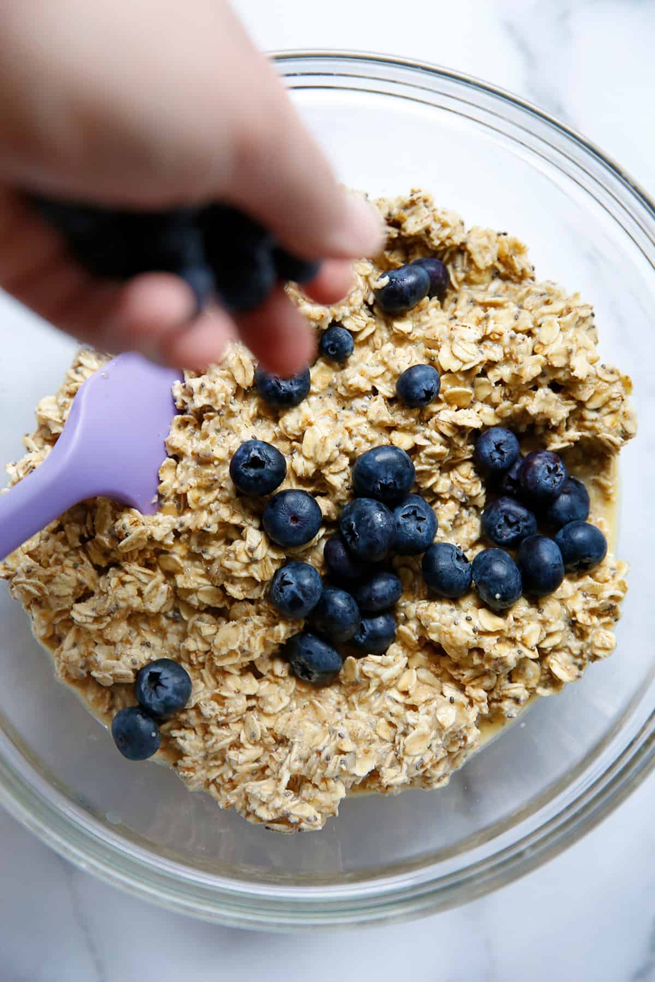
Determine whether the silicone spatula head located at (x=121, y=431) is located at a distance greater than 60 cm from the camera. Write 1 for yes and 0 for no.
0
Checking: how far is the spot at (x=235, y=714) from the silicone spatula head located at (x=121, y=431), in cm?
8.9 cm
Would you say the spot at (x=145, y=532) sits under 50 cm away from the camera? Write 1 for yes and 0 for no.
1
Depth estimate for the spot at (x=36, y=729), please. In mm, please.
391 mm
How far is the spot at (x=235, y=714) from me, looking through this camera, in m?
0.346 m
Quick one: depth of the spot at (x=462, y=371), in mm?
350 mm
